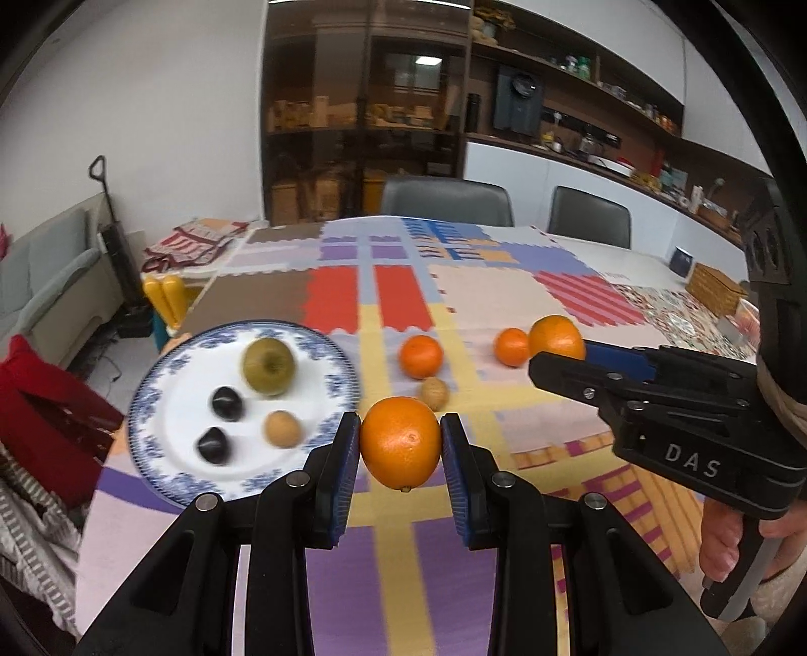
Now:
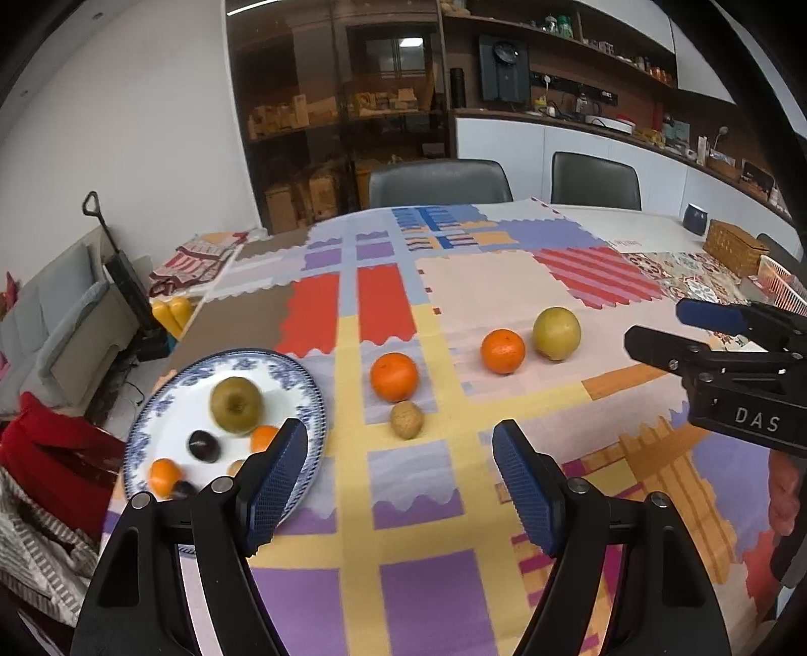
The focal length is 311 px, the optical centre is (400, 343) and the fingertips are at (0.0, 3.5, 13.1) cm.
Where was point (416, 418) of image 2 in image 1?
[443, 393]
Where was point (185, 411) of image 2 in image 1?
[204, 371]
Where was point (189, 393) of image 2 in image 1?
[208, 355]
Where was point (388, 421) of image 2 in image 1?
[415, 395]
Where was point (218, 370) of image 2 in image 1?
[241, 336]
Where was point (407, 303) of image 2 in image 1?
[423, 300]
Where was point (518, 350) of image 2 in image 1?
[527, 347]
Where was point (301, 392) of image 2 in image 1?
[331, 363]
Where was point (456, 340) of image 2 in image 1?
[469, 336]
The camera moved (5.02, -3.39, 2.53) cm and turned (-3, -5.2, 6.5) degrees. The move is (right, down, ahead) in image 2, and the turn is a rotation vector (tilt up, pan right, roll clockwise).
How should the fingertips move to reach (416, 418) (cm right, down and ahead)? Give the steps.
Match in image 1: (443, 393)
Lens distortion: small
With the camera's turn undone = (443, 393) rotated by (3, 5.2, -6.5) degrees = (476, 370)
Disparity in x = 476 - 416 = 60 px
Pixels from centre = 476 - 400 = 76 px
Depth = (focal length * move right - pixels from centre * move ahead) / disparity = (311 * 5.02 - 76 * 2.53) / 60 = (1561.22 - 192.28) / 60 = 1368.94 / 60 = 22.8 cm
Right of the camera: about 1.3 cm
Down from the camera: about 5.6 cm
Offset = (right, down, depth) - fingertips = (1.3, 5.6, 22.8) - (0.0, 3.5, 13.1) = (1.3, 2.1, 9.7) cm
Between the fingers? no
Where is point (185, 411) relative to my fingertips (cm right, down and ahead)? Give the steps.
Match in image 1: (204, 371)
Lens distortion: too large to triangulate
Depth: about 25.6 cm
Right of the camera: about -21.8 cm
Down from the camera: about 6.9 cm
Offset = (right, down, depth) - fingertips = (-21.8, 6.9, 25.6) - (0.0, 3.5, 13.1) = (-21.8, 3.4, 12.5) cm
Between the fingers? no
